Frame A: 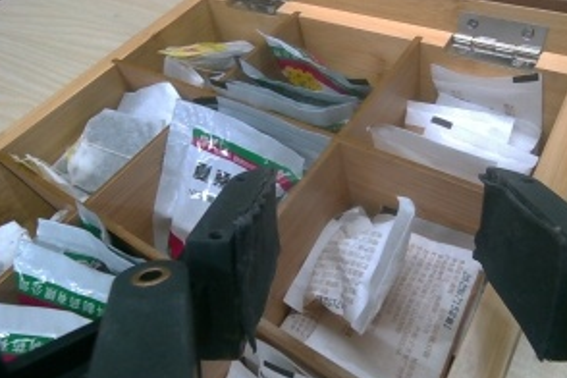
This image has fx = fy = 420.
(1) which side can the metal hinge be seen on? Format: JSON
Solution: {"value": "right"}
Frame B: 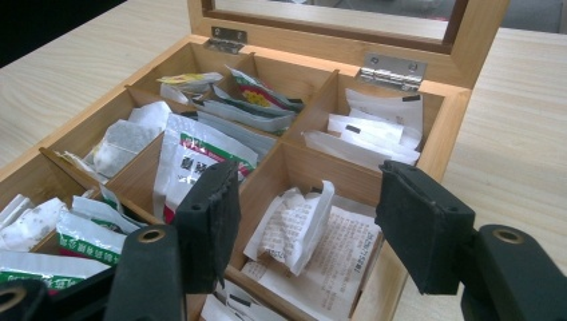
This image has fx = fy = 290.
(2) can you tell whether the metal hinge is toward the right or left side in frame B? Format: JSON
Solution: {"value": "right"}
